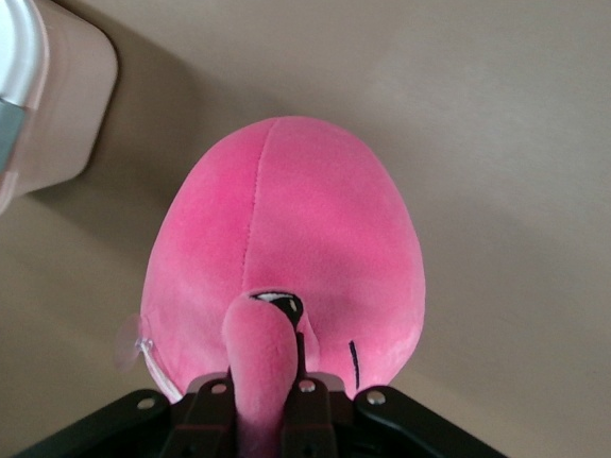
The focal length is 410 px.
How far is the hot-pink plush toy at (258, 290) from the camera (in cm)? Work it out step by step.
Physical size ≈ 13.7 cm
Edges: (148, 361), (402, 198)
Apparent size = √((402 − 148)² + (361 − 198)²) = 302 px
Depth = focal length × physical size / apparent size = 410 × 13.7 / 302 = 18.6 cm
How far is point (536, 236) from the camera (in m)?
0.402
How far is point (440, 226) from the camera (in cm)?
42.4
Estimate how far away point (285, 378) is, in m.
0.111
